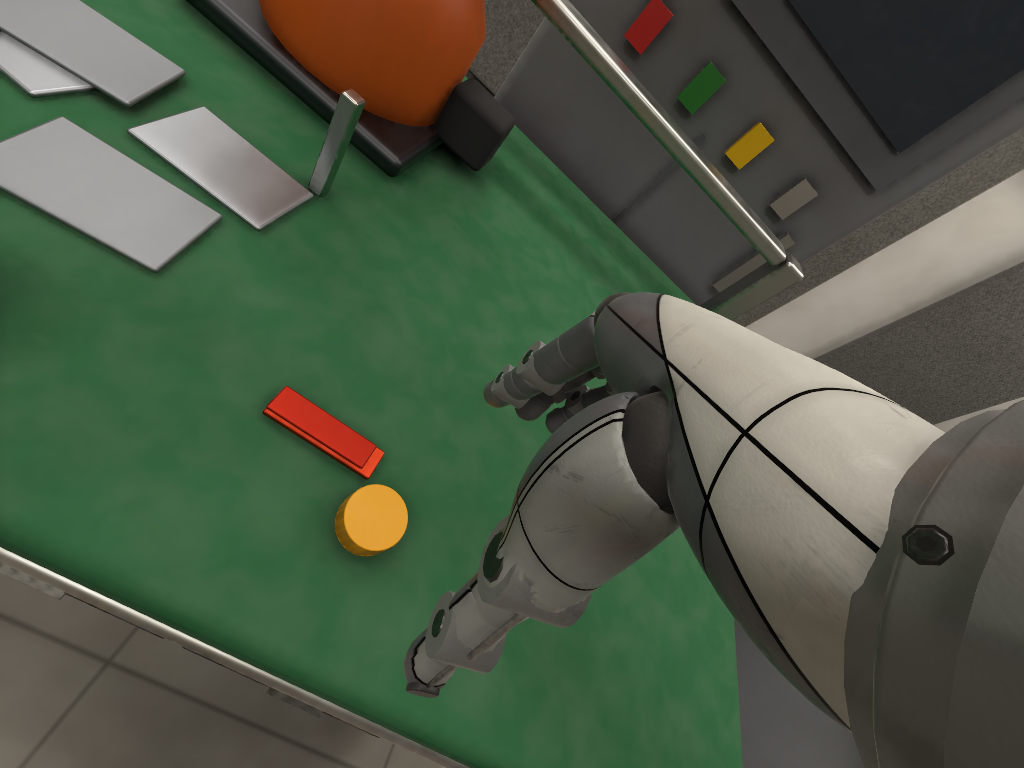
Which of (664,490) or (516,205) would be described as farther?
(516,205)

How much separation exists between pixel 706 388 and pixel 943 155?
1.27 m

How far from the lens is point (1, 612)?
0.77 m

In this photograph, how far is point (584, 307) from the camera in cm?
72.8

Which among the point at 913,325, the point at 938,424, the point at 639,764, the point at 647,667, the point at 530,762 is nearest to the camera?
the point at 530,762

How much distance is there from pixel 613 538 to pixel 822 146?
119.9 centimetres

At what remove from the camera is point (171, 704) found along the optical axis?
0.84 metres

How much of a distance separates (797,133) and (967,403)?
3774mm

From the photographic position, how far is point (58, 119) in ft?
1.17

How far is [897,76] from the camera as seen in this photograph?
817 mm

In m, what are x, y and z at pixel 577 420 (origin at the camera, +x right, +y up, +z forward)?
(0.014, -0.008, 0.094)

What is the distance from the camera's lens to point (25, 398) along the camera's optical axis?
0.27 meters

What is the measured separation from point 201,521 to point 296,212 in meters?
0.32

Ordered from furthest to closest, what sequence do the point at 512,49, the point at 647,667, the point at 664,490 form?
the point at 512,49
the point at 647,667
the point at 664,490

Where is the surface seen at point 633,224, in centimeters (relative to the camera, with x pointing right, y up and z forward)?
(32.2, 42.3, 116.8)

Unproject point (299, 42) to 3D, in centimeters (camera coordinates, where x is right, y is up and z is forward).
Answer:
(-24.9, 40.0, 51.6)

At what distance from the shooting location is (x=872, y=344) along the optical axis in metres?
3.24

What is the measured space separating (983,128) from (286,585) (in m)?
1.36

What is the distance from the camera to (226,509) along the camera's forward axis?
1.013 feet

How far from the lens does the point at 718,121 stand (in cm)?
96.6

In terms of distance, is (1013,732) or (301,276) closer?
(1013,732)

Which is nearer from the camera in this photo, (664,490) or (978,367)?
(664,490)

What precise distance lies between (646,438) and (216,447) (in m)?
0.34
